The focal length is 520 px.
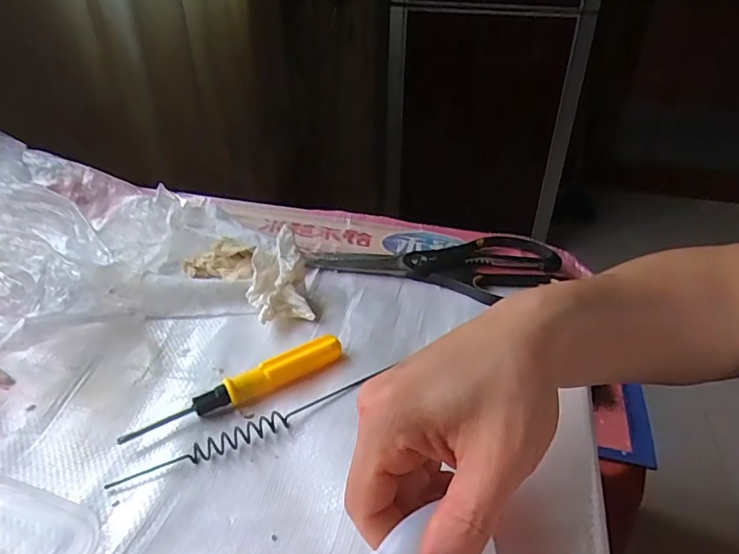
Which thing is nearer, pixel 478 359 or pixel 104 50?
pixel 478 359

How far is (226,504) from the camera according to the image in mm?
282

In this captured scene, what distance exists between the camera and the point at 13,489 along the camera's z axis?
0.28 metres

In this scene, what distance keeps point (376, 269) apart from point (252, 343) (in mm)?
126

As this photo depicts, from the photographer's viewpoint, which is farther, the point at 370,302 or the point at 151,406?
the point at 370,302

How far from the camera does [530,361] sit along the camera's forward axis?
0.23 meters

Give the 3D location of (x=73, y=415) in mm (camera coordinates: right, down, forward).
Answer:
(-187, 87, 331)

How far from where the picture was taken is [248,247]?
435 mm

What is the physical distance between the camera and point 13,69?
1.12 meters

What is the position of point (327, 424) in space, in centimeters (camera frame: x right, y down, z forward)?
(-2.6, 9.0, 31.9)

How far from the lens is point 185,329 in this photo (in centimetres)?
39.6

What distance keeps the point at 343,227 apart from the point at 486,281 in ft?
0.51

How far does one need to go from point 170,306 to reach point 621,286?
318 millimetres

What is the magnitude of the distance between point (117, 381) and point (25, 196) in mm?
214

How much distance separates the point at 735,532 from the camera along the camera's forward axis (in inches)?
55.76

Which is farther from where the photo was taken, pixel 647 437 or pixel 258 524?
pixel 647 437

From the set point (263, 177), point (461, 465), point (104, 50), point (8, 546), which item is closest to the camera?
point (461, 465)

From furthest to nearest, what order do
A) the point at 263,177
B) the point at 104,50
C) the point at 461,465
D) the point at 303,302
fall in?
the point at 263,177 > the point at 104,50 > the point at 303,302 > the point at 461,465

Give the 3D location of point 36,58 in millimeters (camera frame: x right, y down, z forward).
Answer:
(-696, -457, 1097)

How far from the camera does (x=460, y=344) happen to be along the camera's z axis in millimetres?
238

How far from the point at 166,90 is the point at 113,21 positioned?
0.17 metres

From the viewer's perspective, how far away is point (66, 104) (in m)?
1.16

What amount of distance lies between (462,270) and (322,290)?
11.9cm
